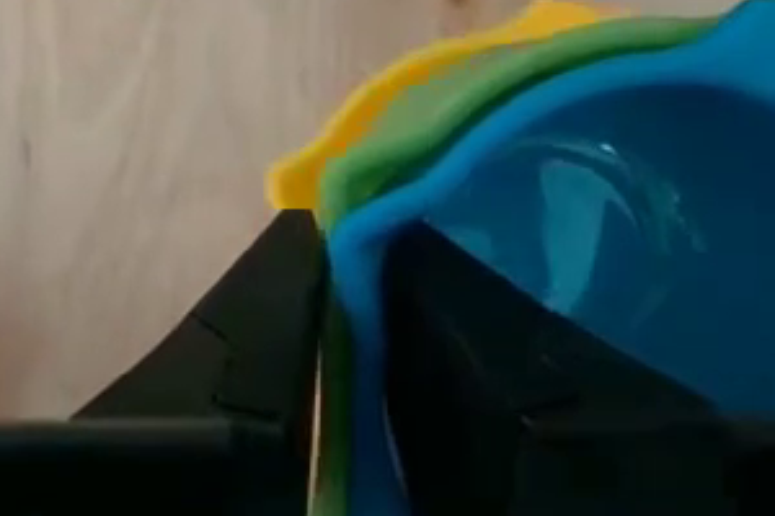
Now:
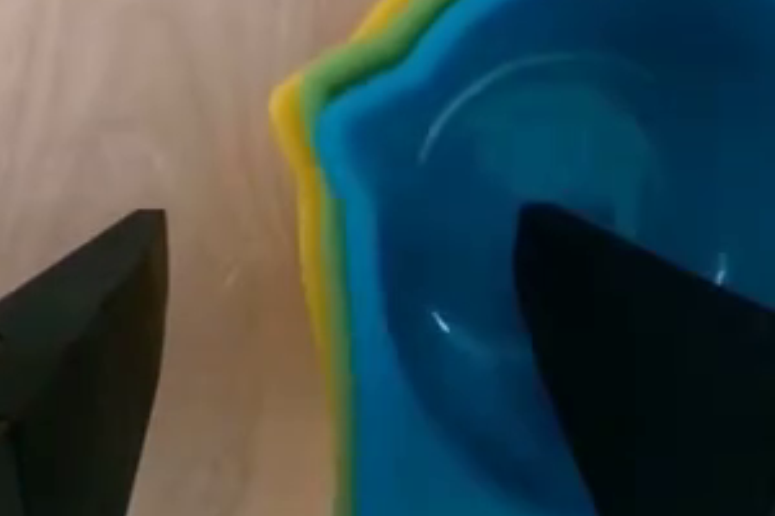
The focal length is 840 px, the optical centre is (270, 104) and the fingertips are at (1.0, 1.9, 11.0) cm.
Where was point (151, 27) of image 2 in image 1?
[217, 119]
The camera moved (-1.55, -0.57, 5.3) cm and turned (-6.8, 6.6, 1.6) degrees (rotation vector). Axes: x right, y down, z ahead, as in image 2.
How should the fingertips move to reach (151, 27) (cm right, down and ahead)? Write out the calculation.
In image 1: (217, 119)
Lens distortion: small
Without the rotation = (217, 119) rotated by (6.8, -6.6, -1.6) degrees = (117, 21)
Disparity in x = 117 − 151 = -34 px
Pixels from centre = 117 − 270 = -153 px
Depth = (focal length × move right − pixels from centre × move ahead) ÷ disparity = (840 × (-1.55) − (-153) × 5.3) ÷ (-34) = (-1302 − (-810.9)) ÷ (-34) = -491.1 ÷ (-34) = 14.4 cm
Right of the camera = (x − centre x) × depth ÷ focal length = (151 − 270) × 14.4 ÷ 840 = -2.0 cm
Down from the camera = (y − centre y) × depth ÷ focal length = (27 − 104) × 14.4 ÷ 840 = -1.3 cm
Offset = (right, down, depth) − fingertips = (-2.0, -1.3, 14.4) − (1.0, 1.9, 11.0) = (-3.0, -3.2, 3.4) cm
If I closed now, would that point be between the fingertips? no
